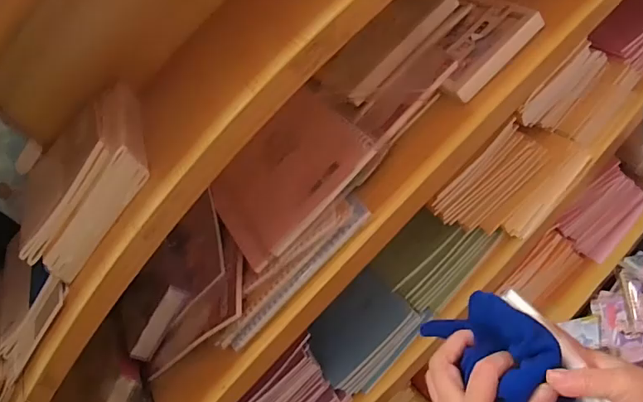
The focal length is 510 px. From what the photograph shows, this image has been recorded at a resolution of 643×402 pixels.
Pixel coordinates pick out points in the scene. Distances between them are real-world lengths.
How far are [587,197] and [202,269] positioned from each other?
0.61 m

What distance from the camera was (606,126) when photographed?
62.0 centimetres

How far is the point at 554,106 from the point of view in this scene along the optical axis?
636 millimetres

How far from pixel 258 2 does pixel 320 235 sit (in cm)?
24.8

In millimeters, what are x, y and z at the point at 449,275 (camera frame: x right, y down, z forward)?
(169, 100, 661)

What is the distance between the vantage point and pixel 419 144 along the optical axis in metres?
0.52

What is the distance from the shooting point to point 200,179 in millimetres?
397

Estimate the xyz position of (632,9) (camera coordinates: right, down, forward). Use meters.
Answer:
(0.461, -0.299, 0.634)

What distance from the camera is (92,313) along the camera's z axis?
0.42 meters

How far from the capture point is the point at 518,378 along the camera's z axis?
311 millimetres

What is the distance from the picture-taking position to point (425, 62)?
0.57 m

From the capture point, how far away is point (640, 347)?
650mm

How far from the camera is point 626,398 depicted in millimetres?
272

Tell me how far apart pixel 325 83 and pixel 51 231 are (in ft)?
1.19

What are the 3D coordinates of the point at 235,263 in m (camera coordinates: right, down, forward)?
(-0.100, 0.070, 0.572)
